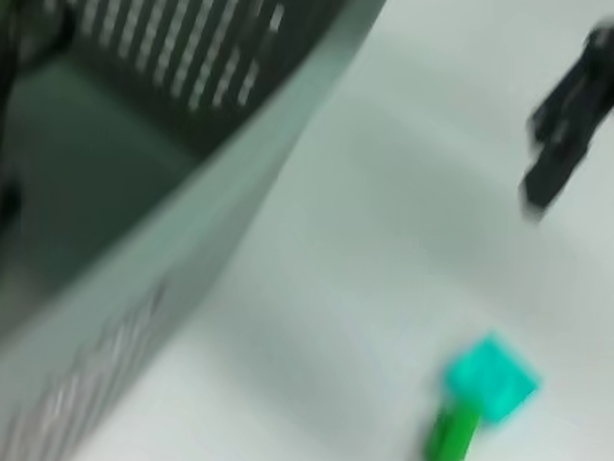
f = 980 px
How far is the teal block @ <491, 381> from me, looking through this camera, in centimetres? Tell me briefly.
Estimated at 41.2cm.
Of the two, the point at <571, 379> and the point at <187, 392>, which one is farther back? Tell me briefly.
The more distant is the point at <571, 379>.
Work out whether the point at <137, 68> or the point at <510, 29> is the more distant one. Tell me briefly.
My answer is the point at <510, 29>.
If I'm looking through this camera, how far away is the point at <238, 23>, in centimetres? Tell me briefly.
38.9cm.
How far away does the point at <137, 135> sit from the point where this was shot, in centimetres? Tell me briefly.
Approximately 44.0cm.
